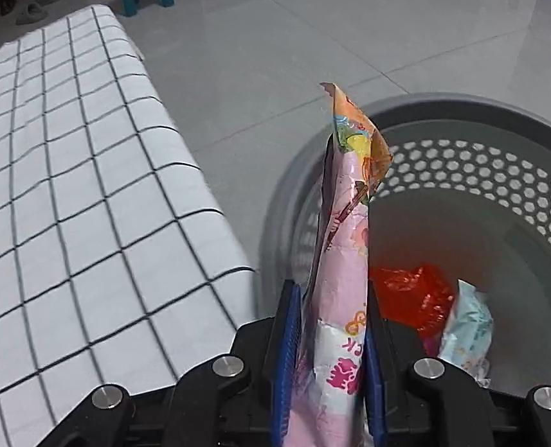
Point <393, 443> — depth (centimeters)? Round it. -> 6
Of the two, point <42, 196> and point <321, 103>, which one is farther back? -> point <321, 103>
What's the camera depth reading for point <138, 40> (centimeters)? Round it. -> 127
